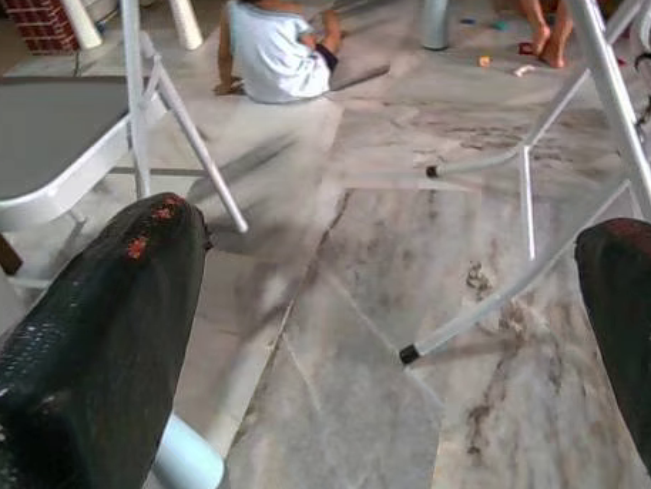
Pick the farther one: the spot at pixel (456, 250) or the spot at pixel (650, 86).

spot at pixel (456, 250)

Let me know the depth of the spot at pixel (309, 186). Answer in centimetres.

138.1

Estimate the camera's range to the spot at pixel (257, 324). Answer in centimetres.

110.9

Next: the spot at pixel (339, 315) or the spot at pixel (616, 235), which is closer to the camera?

spot at pixel (616, 235)

